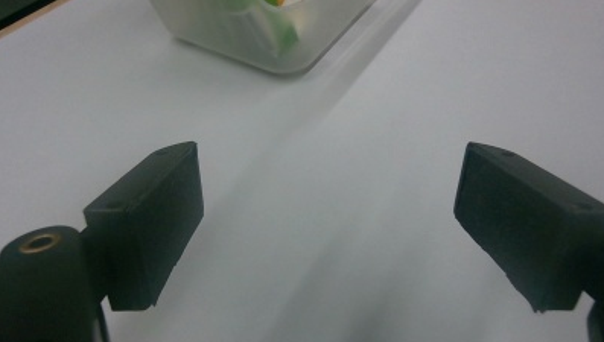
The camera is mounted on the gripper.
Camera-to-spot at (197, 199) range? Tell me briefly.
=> 9.6 cm, roughly.
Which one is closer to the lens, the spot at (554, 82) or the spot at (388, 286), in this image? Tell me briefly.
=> The spot at (388, 286) is the nearer one.
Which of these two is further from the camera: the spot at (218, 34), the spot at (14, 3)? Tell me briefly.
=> Farther: the spot at (14, 3)
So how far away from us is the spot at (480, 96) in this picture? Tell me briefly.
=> Maybe 18.9 cm.
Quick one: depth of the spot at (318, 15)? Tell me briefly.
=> It's roughly 19.0 cm from the lens.
